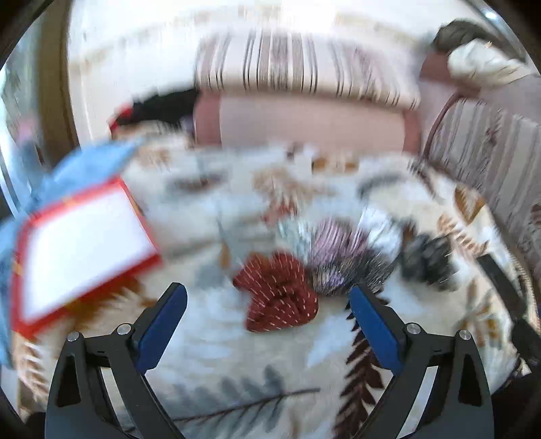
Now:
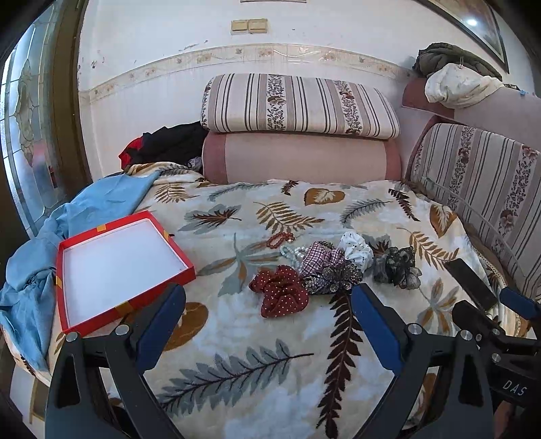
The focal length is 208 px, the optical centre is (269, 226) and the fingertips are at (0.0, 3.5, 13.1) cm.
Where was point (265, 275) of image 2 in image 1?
[255, 267]
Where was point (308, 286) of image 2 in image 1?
[318, 284]
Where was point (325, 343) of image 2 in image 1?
[339, 373]
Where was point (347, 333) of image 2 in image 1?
[368, 357]
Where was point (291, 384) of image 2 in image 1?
[284, 434]
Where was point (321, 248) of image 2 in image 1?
[335, 229]
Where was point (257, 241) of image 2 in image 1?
[249, 217]
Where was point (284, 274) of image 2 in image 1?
[282, 266]
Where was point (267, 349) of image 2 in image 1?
[251, 379]
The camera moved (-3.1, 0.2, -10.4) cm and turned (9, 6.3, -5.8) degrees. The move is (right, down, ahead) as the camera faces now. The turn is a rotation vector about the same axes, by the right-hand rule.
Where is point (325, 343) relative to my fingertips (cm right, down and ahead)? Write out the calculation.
Same point in image 1: (339, 373)
Lens distortion: too large to triangulate
Estimated depth: about 24.1 cm
Right of the camera: about 7.6 cm
Down from the camera: about 15.8 cm
From the fingertips = (right, down, depth) - fingertips = (7.6, 15.8, 24.1) - (0.0, 3.5, 13.1) = (7.6, 12.3, 11.0) cm
Between the fingers? no
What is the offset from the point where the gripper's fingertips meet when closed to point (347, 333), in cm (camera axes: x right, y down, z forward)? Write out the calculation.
Same point in image 1: (368, 357)
Lens distortion: too large to triangulate
Estimated depth: about 25.5 cm
Right of the camera: about 11.2 cm
Down from the camera: about 15.5 cm
From the fingertips = (right, down, depth) - fingertips = (11.2, 15.5, 25.5) - (0.0, 3.5, 13.1) = (11.2, 12.0, 12.4) cm
Between the fingers? no
